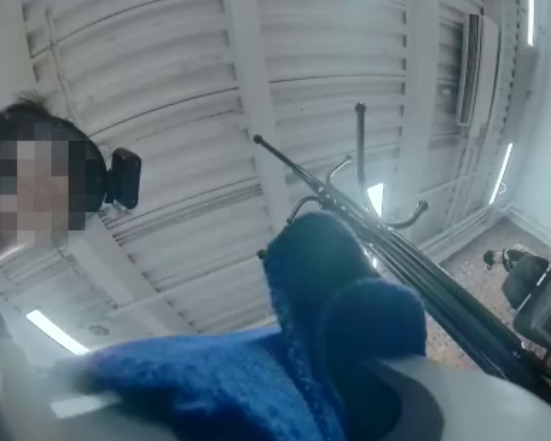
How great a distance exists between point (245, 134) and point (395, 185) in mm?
2035

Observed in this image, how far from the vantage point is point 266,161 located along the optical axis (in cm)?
169.1

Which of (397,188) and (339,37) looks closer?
(339,37)

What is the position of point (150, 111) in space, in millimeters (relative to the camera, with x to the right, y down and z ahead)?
(-953, -799, 1450)

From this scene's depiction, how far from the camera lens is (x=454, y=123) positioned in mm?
2276

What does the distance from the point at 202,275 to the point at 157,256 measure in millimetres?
539

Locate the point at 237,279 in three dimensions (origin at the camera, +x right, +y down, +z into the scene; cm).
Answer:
(-47.6, 71.0, 257.5)

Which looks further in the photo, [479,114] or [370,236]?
[479,114]

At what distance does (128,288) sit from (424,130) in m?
3.36

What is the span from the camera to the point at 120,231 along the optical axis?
1831 millimetres

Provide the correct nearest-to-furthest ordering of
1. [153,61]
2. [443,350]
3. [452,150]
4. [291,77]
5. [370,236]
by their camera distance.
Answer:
[370,236]
[153,61]
[291,77]
[443,350]
[452,150]

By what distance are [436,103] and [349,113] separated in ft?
4.43

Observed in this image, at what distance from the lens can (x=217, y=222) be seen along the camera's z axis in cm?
210.6

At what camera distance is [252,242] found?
7.747 feet

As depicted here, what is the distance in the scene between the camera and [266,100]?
1.43 meters

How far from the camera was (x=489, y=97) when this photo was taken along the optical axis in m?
1.81

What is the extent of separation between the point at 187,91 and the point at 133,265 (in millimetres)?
1671

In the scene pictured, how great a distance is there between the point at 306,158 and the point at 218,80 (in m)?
1.03

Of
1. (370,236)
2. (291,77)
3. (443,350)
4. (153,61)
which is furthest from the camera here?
(443,350)

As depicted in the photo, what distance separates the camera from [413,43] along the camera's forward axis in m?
1.51

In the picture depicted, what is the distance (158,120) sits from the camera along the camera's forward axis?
1501 mm

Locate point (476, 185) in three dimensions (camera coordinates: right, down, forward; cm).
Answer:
(372.8, -71.0, 295.5)

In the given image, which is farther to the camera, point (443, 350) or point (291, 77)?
point (443, 350)
